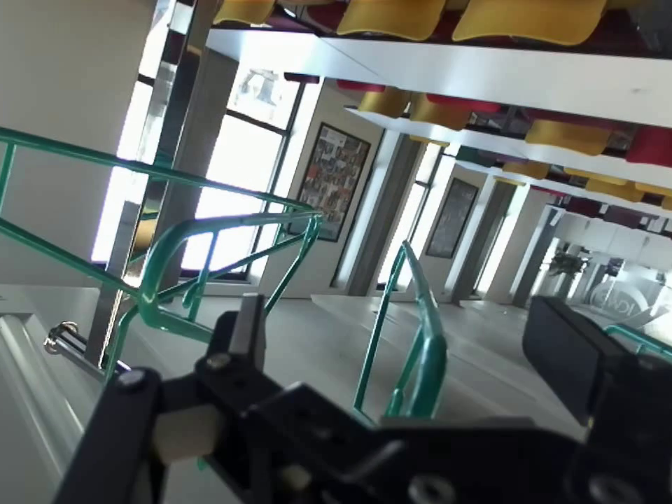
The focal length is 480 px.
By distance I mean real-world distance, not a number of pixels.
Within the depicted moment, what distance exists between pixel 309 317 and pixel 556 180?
2.986 m

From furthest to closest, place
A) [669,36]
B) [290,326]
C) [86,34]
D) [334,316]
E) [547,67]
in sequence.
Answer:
[334,316], [290,326], [86,34], [669,36], [547,67]

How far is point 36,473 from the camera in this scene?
1.375 m

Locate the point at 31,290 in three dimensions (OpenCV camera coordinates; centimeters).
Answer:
(-163.5, 20.5, 244.9)

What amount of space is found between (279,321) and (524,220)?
5.230m

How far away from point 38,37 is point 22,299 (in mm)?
1802

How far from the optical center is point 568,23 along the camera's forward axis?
1492mm

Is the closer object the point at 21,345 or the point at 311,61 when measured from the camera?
the point at 21,345

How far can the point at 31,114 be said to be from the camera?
3085 millimetres

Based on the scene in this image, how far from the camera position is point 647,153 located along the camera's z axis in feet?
9.108

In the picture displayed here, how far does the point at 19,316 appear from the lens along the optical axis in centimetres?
216.2

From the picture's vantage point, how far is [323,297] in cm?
574.5

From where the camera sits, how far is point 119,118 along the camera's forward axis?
351.4 centimetres

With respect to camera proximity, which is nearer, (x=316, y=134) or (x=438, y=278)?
(x=316, y=134)

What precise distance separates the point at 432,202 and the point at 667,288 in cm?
373.8

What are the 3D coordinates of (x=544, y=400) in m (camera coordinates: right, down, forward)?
(1.933, 1.392, 4.653)

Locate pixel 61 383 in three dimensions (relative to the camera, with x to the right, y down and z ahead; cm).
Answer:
(-107.8, 51.7, 180.6)

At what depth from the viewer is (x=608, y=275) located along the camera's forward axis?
791.0 centimetres

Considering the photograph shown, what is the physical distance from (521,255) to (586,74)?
679.1 cm

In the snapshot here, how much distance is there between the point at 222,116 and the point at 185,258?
1439mm

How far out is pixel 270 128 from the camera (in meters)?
4.785

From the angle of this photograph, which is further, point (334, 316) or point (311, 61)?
point (334, 316)

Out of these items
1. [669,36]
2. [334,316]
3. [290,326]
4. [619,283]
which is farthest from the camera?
[619,283]
